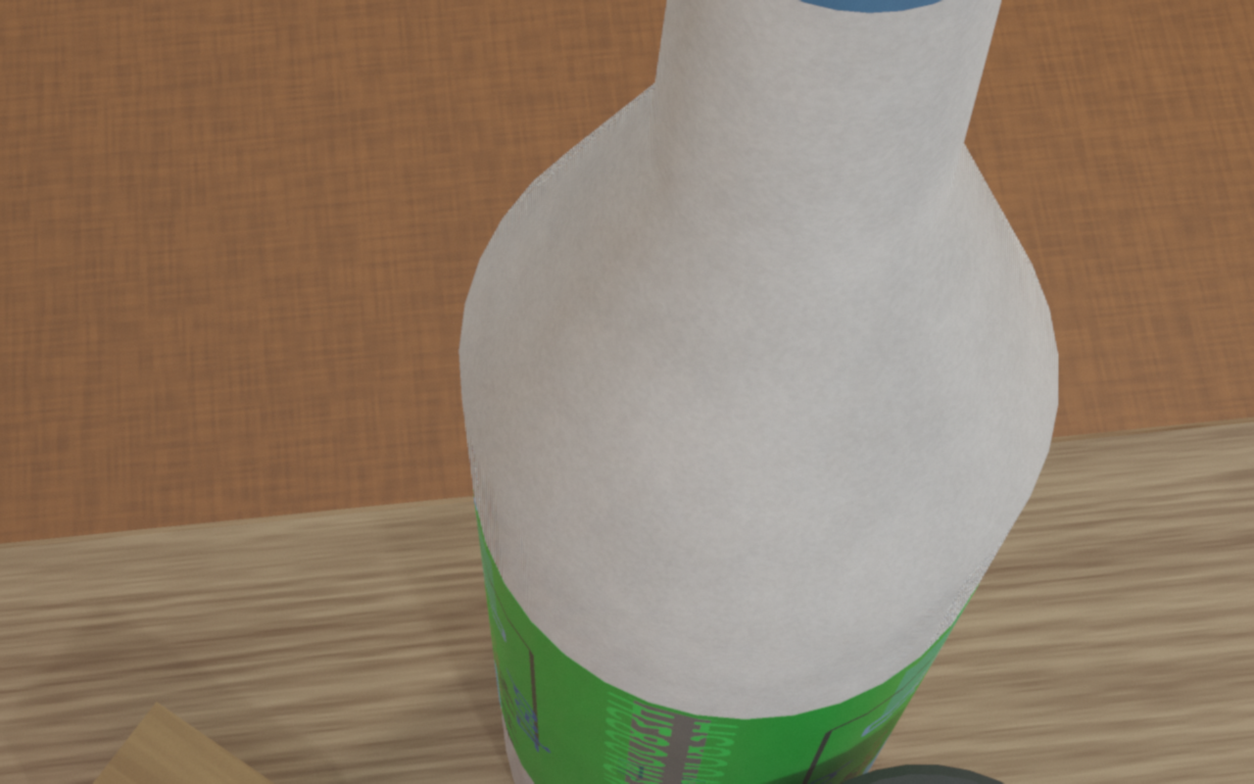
<question>closer one? the surface at (162, 233) / the surface at (1022, 689)</question>
<answer>Should be the surface at (1022, 689).</answer>
<question>From where this photo was taken, how far away is the surface at (1247, 418), in centimeters? Round it.</question>
<answer>It's roughly 46 centimetres from the lens.</answer>
<question>How far away from the viewer does the surface at (928, 768) sit, in centimeters? Round it.</question>
<answer>I'd estimate 31 centimetres.</answer>
<question>the depth at the surface at (908, 682), in centimeters? Round it.</question>
<answer>29 centimetres, roughly.</answer>
<question>For this image, determine the depth of the surface at (641, 296). In centimeters, please. Round it.</question>
<answer>It's about 21 centimetres away.</answer>
<question>Estimate depth: the surface at (607, 716). In centimeters, please. Round it.</question>
<answer>Looks like 29 centimetres.</answer>
